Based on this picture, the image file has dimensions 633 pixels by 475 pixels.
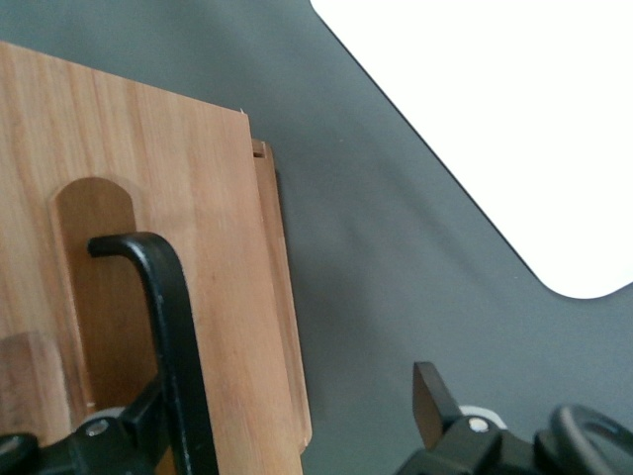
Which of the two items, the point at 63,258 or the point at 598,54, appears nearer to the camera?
the point at 63,258

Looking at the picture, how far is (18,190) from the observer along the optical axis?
0.389 ft

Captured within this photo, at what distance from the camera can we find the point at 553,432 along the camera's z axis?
9.1 centimetres

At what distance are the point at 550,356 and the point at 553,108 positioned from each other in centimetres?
20.6

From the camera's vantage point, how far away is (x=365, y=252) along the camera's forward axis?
387 mm

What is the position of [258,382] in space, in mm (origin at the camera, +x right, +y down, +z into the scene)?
(-34, 79, 207)

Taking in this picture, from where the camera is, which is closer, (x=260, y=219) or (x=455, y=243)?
(x=260, y=219)

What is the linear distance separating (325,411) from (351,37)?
397 millimetres

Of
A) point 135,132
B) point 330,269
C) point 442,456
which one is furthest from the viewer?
point 330,269

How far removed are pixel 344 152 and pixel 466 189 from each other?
12.3 cm

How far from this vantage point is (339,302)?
407mm

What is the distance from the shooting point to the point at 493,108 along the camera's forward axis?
0.32 metres

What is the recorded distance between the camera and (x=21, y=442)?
0.09 m

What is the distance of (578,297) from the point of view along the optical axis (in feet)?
1.01

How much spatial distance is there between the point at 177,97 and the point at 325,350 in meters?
0.32

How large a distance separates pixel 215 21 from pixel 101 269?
15.67 inches

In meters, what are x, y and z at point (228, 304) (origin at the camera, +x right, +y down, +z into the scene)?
(-0.047, 0.034, 0.194)

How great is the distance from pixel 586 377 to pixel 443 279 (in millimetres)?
137

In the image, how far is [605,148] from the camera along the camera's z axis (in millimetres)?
288

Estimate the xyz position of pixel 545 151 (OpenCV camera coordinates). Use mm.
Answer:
(181, -70, 305)

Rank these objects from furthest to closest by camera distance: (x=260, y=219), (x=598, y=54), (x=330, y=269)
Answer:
(x=330, y=269) > (x=598, y=54) > (x=260, y=219)

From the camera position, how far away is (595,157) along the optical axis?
0.955ft

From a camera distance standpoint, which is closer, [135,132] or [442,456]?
[442,456]
